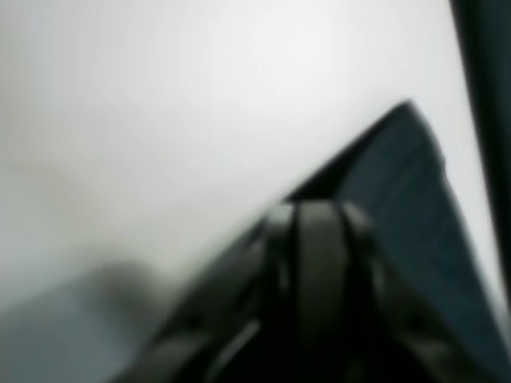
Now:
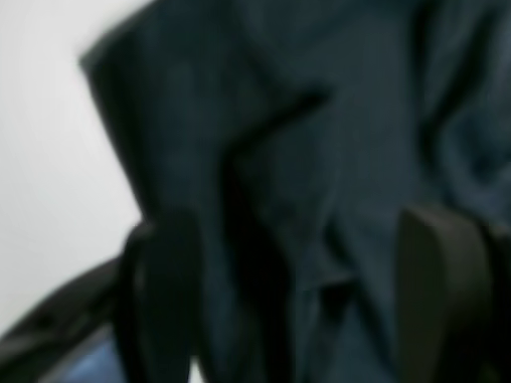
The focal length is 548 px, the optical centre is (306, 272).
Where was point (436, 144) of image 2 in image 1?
out of view
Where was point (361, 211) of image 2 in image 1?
out of view
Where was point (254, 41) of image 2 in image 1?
out of view
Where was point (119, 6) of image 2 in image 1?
out of view
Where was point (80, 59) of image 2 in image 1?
out of view
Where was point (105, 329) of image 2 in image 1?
on the gripper
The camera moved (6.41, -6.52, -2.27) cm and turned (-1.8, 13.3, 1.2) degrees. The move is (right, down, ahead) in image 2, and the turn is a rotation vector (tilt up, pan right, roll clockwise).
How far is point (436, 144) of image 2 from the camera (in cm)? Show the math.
Match in image 1: out of view, so can't triangulate
Depth ≈ 32.0 cm
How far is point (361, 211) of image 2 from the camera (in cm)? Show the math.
Match in image 1: out of view, so can't triangulate
Depth ≈ 28.0 cm
